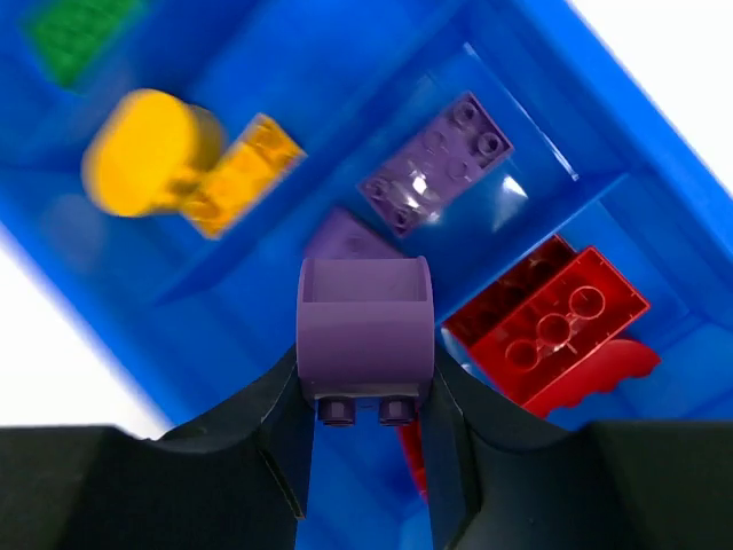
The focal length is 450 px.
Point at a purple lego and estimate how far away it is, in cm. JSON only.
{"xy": [462, 143], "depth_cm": 19.2}
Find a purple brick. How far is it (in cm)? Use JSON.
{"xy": [341, 237], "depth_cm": 20.9}
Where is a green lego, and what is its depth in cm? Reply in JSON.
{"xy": [70, 31], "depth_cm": 21.2}
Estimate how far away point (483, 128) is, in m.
0.19
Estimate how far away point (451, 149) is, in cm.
19.3
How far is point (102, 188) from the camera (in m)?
0.21
